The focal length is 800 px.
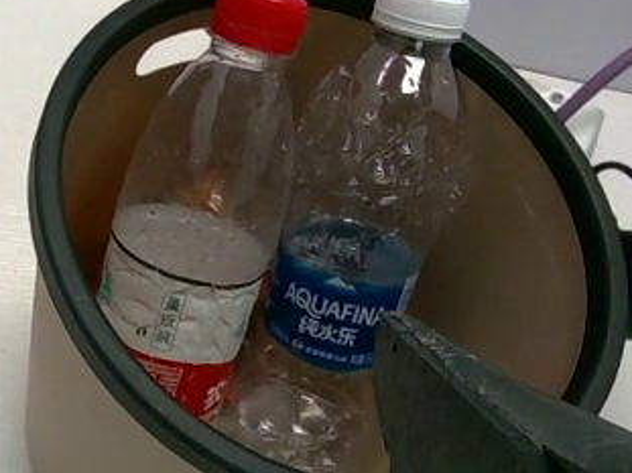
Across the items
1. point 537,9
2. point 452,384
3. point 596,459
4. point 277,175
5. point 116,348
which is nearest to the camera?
point 596,459

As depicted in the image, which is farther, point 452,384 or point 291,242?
point 291,242

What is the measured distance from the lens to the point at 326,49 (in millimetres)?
315

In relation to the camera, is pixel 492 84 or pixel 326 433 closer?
pixel 492 84

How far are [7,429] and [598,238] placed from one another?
0.994 ft

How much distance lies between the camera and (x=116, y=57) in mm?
260

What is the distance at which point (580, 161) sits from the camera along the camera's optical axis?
0.30 meters

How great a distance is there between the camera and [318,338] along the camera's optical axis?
0.32 metres

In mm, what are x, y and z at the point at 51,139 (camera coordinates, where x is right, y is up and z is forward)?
(-76, 28, 221)

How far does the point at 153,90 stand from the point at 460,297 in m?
0.15

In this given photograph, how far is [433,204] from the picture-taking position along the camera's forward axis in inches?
12.30

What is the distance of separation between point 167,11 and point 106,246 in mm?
97

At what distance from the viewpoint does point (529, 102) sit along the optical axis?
308mm

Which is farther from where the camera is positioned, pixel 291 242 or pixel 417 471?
pixel 291 242

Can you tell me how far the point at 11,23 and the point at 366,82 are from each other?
354 mm

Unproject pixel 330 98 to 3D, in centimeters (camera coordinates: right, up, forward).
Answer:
(0.4, 5.1, 30.1)

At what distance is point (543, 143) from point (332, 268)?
0.09 m

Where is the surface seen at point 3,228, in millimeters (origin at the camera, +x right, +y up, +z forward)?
(-190, 5, 464)

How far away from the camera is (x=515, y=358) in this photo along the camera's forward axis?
301 mm

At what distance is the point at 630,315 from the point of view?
0.42 metres

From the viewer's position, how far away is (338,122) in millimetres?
300

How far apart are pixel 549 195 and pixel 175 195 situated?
136 millimetres

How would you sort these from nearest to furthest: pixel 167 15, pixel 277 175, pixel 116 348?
pixel 116 348 < pixel 167 15 < pixel 277 175
